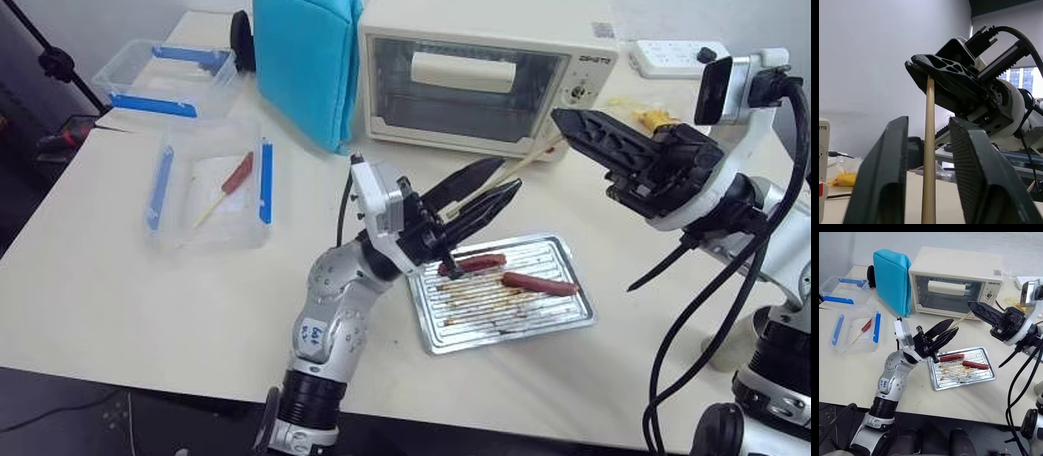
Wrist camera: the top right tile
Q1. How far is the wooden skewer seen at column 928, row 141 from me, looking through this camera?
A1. approx. 0.108 m

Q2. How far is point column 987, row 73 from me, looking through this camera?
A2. approx. 0.190 m

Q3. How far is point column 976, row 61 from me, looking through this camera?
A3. approx. 0.211 m

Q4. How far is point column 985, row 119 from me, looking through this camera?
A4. approx. 0.201 m

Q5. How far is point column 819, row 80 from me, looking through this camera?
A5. approx. 0.720 m

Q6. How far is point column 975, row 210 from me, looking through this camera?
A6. approx. 0.067 m

